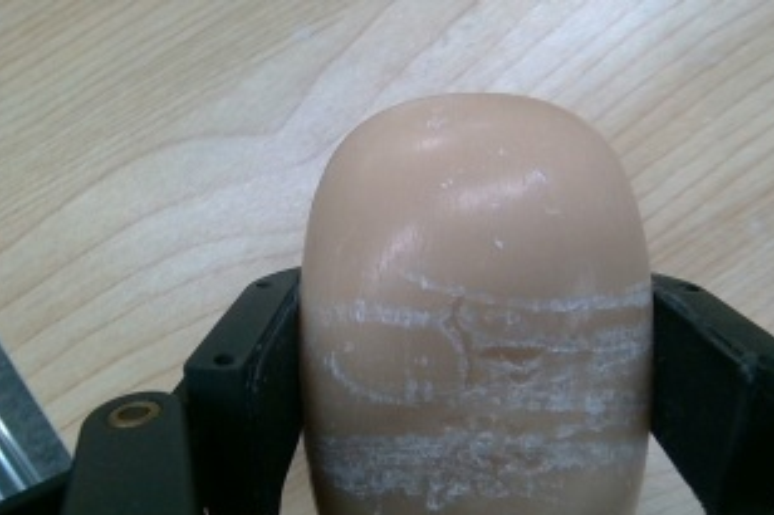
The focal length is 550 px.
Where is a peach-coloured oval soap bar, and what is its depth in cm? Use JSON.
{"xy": [476, 287], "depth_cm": 6.7}
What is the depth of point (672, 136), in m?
0.13
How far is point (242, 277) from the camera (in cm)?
14.0
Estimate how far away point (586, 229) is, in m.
0.07
